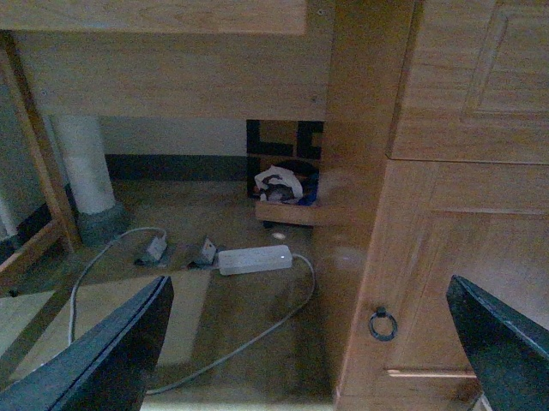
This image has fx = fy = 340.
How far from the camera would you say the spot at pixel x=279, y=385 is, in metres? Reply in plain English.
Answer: The photo places the spot at pixel x=279, y=385 at a depth of 0.683 m.
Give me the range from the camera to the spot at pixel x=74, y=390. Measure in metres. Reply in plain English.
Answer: In this image, the depth of the spot at pixel x=74, y=390 is roughly 0.061 m.
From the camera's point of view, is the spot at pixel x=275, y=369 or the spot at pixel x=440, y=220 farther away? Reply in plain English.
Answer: Given the spot at pixel x=440, y=220 and the spot at pixel x=275, y=369, the farther one from the lens is the spot at pixel x=275, y=369.
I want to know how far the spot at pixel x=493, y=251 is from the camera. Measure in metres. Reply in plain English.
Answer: Relative to the camera, the spot at pixel x=493, y=251 sits at a depth of 0.448 m.
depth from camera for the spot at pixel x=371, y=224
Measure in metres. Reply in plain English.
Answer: The spot at pixel x=371, y=224 lies at roughly 0.441 m from the camera.
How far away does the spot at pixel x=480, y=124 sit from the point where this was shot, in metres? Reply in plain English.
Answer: Along the camera's viewing axis, the spot at pixel x=480, y=124 is 0.361 m out.
